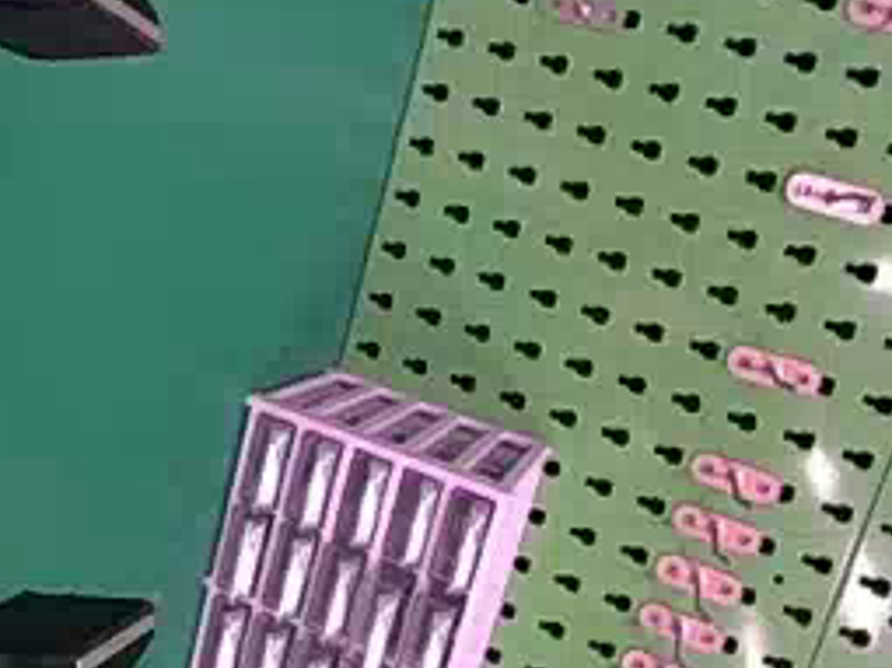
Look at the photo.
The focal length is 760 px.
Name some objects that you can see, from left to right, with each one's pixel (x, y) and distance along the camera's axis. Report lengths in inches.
- pink plastic hook: [687, 575], 26.6 in
- pink plastic hook: [697, 634], 26.7 in
- pink plastic hook: [722, 473], 26.0 in
- pink plastic hook: [729, 536], 26.1 in
- pink plastic hook: [753, 365], 25.3 in
- pink plastic hook: [806, 190], 24.3 in

